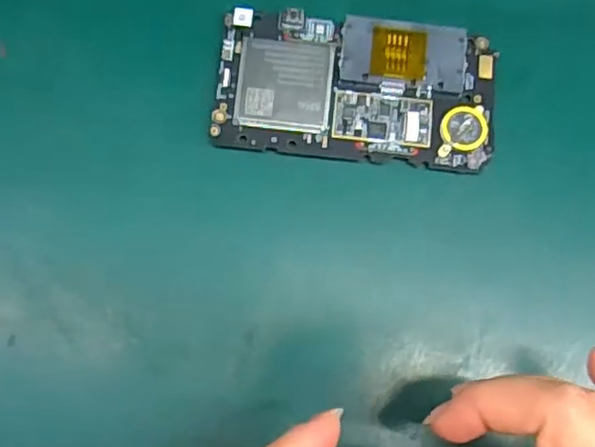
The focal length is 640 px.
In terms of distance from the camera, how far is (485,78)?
0.992ft

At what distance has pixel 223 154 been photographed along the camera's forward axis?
0.956ft

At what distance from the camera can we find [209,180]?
290 mm

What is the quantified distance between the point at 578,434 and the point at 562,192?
0.138 metres

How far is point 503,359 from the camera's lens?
274 mm

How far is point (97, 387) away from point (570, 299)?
0.208 metres

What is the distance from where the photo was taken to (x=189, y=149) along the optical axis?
0.960ft

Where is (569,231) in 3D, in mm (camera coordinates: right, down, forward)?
(122, 4, 288)

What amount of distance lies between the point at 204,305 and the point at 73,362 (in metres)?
0.059

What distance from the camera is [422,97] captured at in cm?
29.8

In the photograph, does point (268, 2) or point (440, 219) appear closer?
point (440, 219)

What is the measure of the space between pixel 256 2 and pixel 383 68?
0.069 metres

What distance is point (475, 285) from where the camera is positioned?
278 millimetres

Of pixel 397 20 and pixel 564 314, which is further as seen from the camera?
pixel 397 20

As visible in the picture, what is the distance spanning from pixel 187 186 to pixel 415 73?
0.115m

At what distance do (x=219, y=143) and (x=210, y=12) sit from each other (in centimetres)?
6.5

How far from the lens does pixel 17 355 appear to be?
0.270 m

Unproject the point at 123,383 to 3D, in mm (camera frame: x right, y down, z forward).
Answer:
(-72, 67, 266)

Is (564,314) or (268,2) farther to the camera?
(268,2)

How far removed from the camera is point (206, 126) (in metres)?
0.293

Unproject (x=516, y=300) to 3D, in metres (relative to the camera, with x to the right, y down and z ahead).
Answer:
(0.096, 0.034, 0.278)
